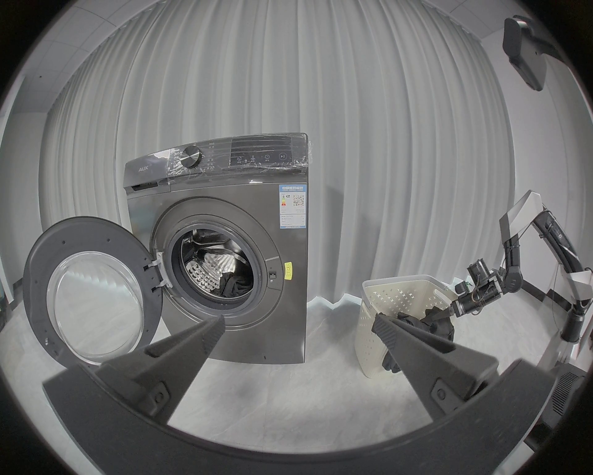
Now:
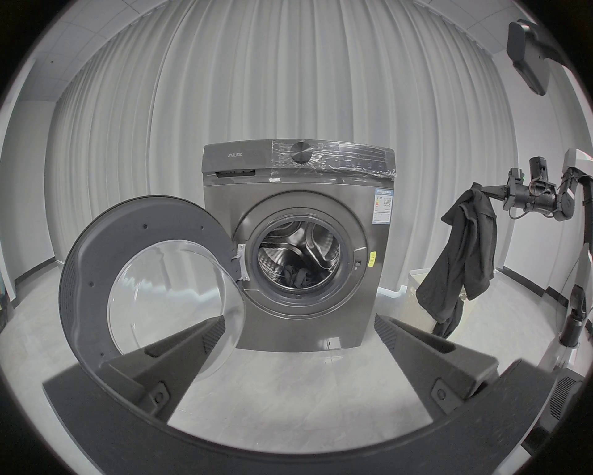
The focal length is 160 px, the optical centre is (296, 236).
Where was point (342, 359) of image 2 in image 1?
[281, 375]
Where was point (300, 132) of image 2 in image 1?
[248, 129]
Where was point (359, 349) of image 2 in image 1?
[304, 367]
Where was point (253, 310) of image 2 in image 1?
[181, 317]
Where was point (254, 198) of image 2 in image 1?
[160, 208]
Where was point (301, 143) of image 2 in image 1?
[193, 147]
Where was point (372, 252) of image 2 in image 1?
[287, 263]
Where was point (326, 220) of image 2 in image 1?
[229, 226]
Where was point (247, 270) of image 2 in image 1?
[168, 277]
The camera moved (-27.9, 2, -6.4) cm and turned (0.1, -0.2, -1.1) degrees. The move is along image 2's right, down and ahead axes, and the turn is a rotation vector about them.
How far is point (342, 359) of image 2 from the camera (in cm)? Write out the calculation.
Match in image 1: (281, 375)
Lens distortion: too large to triangulate
Estimated depth: about 60.4 cm
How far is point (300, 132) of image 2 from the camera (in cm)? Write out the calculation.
Match in image 1: (248, 129)
Lens distortion: too large to triangulate
Estimated depth: about 85.9 cm
